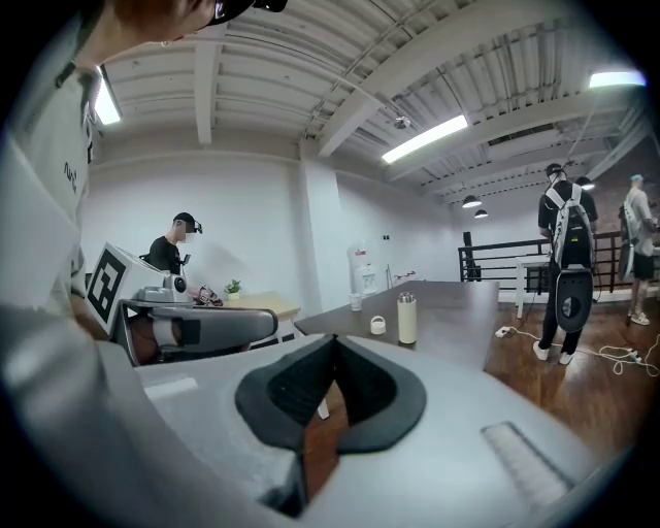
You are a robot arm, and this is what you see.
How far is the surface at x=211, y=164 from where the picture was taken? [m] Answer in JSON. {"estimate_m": 1.40}
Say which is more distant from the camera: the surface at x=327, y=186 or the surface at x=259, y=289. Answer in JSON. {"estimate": "surface at x=327, y=186"}
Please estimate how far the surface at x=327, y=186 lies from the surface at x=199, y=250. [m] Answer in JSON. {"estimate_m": 1.76}
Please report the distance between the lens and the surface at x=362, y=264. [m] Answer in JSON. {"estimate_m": 2.31}
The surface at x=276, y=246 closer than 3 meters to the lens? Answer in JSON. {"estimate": true}
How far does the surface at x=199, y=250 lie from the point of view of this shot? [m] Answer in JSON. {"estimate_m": 1.38}
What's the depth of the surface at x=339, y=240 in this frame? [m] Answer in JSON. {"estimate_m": 2.10}
